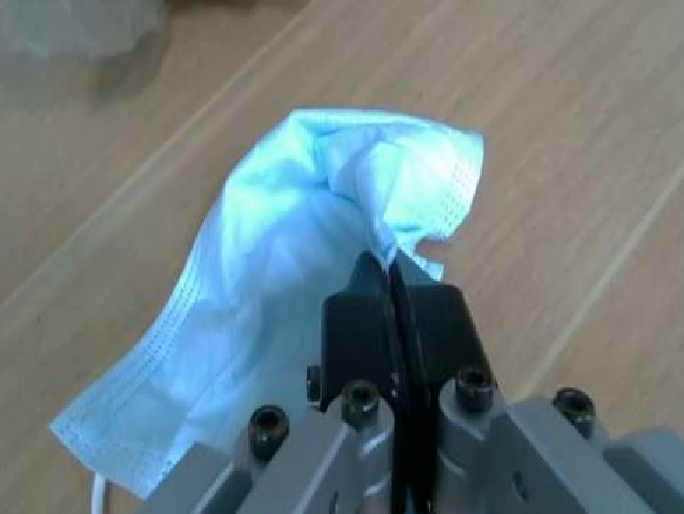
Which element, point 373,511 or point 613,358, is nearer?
point 373,511

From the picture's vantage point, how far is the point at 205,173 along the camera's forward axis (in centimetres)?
20.6

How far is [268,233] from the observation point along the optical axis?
0.160 m

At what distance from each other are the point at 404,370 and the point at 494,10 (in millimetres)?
170

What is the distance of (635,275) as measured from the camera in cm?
17.1

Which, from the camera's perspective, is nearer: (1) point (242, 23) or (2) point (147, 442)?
(2) point (147, 442)

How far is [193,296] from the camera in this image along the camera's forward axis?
6.25 inches

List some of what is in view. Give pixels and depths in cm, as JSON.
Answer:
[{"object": "blue face mask", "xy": [299, 264], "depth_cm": 15.4}]

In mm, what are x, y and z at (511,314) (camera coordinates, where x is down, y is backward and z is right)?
(16, -171, 64)

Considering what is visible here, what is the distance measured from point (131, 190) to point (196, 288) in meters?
0.073

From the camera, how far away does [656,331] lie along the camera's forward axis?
16.4 cm

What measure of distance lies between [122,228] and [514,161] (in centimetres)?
17.3

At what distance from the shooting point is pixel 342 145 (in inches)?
5.92

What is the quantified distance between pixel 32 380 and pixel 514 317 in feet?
0.636

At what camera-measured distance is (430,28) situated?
8.65 inches

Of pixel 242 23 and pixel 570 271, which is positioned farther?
pixel 242 23

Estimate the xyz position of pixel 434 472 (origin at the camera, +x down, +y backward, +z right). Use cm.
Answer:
(3.5, -9.6, 2.0)

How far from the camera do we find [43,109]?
9.07 inches
